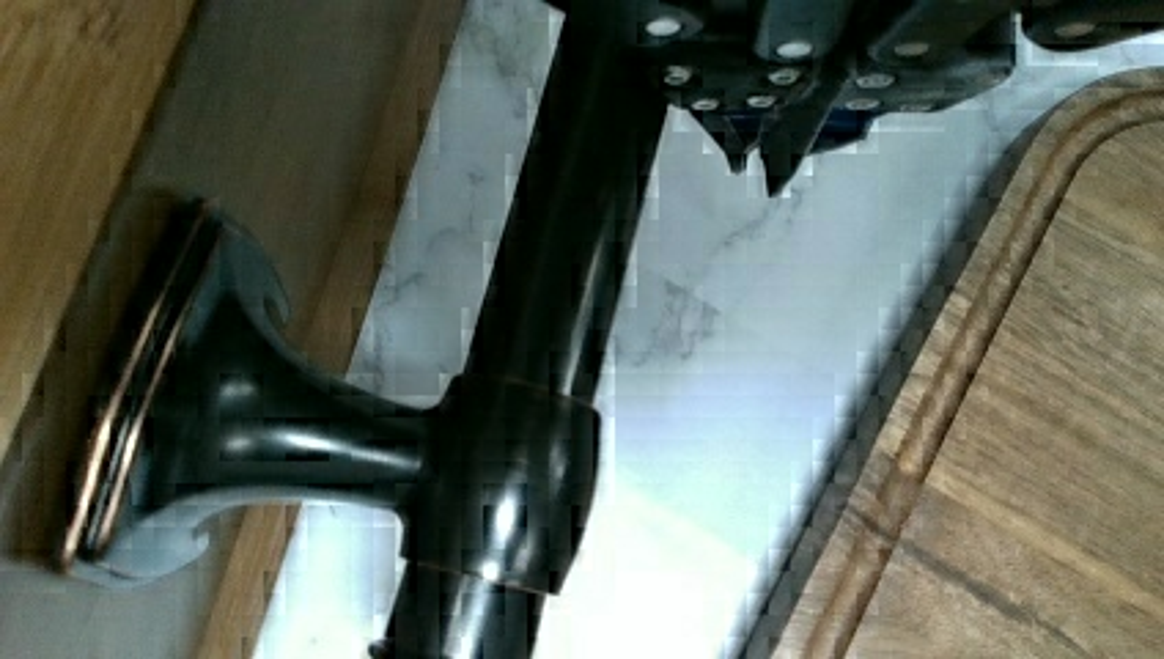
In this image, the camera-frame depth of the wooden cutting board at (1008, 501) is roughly 203 mm.
